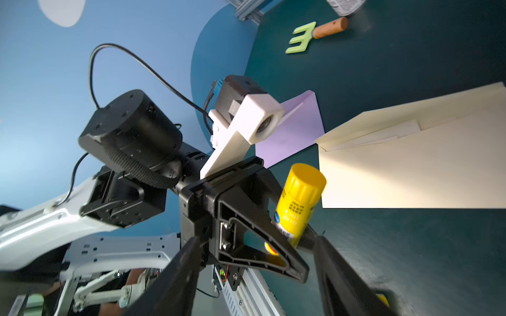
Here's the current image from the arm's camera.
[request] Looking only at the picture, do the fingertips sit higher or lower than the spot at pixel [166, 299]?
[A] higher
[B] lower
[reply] A
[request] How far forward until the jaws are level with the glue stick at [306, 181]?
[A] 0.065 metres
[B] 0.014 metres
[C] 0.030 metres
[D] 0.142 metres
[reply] C
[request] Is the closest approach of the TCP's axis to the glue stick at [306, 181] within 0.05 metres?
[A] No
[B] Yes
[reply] B
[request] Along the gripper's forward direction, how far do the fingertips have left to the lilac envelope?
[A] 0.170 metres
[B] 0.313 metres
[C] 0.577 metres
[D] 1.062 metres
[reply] B
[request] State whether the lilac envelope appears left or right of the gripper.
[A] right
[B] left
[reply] A
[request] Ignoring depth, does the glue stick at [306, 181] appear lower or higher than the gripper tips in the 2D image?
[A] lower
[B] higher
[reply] B
